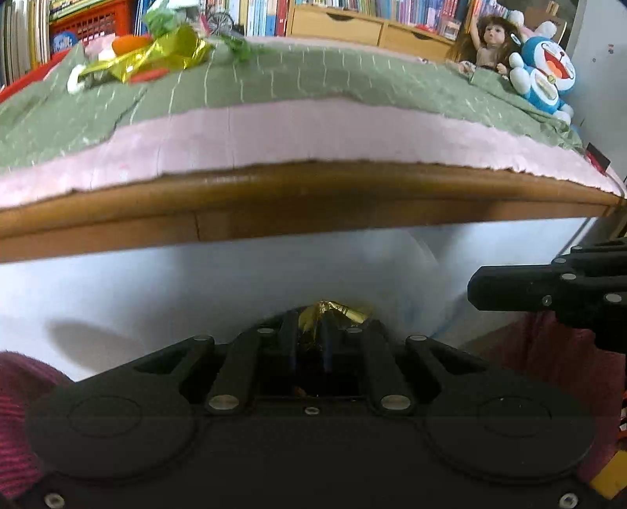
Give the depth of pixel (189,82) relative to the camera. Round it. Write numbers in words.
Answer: Twenty-three centimetres.
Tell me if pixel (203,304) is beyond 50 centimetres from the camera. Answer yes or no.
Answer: No.
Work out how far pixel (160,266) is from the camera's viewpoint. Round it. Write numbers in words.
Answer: Twenty-four centimetres.
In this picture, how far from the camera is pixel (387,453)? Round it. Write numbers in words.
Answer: Four centimetres.
